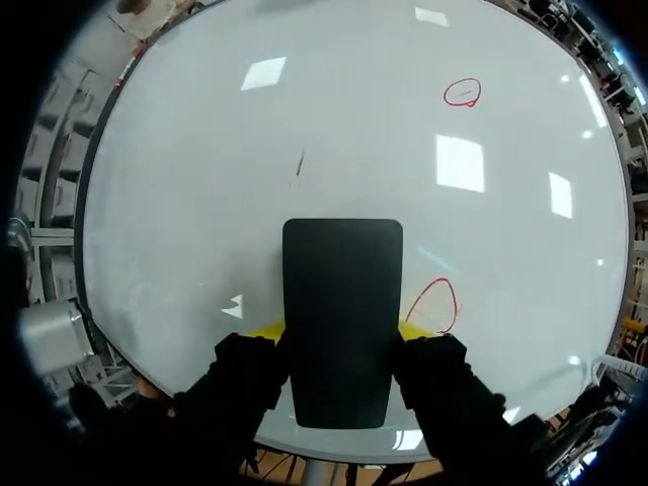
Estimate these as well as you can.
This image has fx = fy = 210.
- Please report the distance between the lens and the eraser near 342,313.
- 8.2 cm
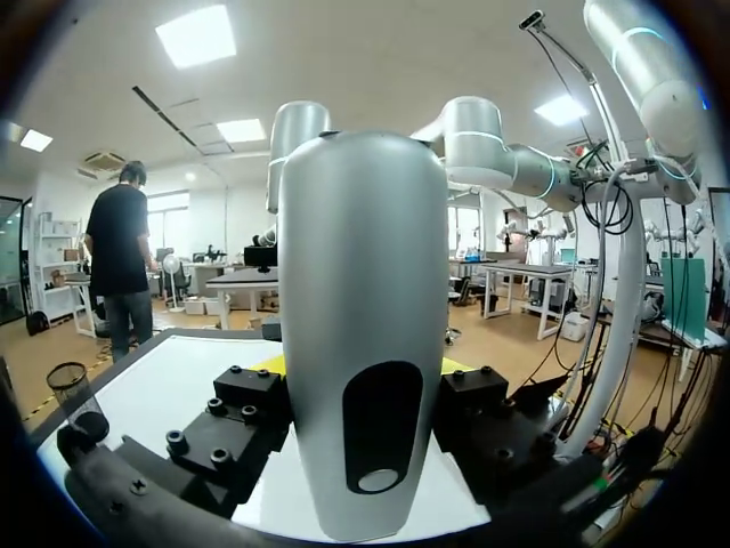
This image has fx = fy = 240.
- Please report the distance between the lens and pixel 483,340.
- 229.6 cm
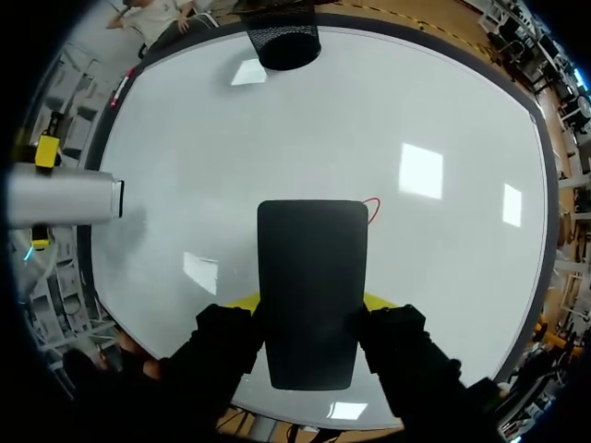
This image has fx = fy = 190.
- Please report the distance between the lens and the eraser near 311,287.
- 8.2 cm
